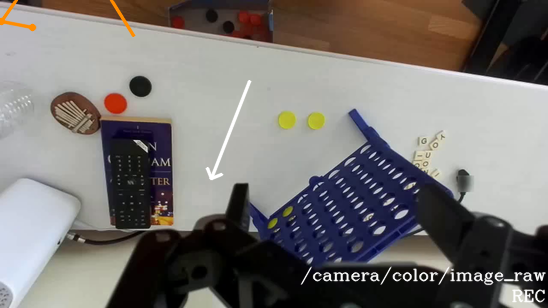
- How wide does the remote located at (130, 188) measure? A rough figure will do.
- 6 cm
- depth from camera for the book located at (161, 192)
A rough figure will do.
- 57 cm
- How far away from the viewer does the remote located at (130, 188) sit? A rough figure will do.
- 53 cm
